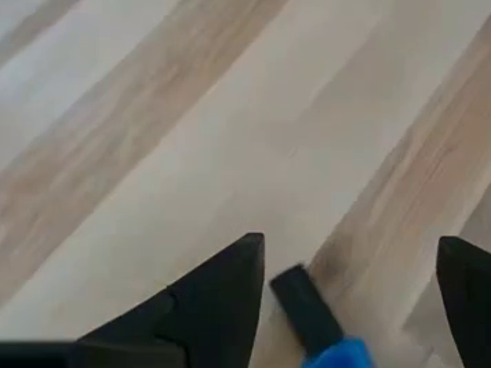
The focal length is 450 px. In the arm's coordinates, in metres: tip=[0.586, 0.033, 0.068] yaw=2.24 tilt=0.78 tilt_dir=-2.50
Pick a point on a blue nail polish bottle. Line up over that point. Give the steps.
Blue nail polish bottle: at (330, 354)
Spot straight below the gripper: (329, 298)
Error right in the picture ~ 0.000 m
Error up in the picture ~ -0.021 m
Picture right, in the arm's axes = (cos(yaw), sin(yaw)) = (cos(2.24), sin(2.24)) = (-0.620, 0.784)
Picture up, in the arm's axes = (-sin(yaw), cos(yaw)) = (-0.784, -0.620)
Move = error right * picture right + error up * picture up = 0.000 * (-0.620, 0.784) + (-0.021) * (-0.784, -0.620) = (0.016, 0.013) m
Goal = tip + move = (0.586, 0.033) + (0.016, 0.013) = (0.602, 0.046) m
Distance to move = sqrt(0.016**2 + 0.013**2) = 0.021 m
Already lined up (within 0.02 m)? 0.021 >= 0.02, so no
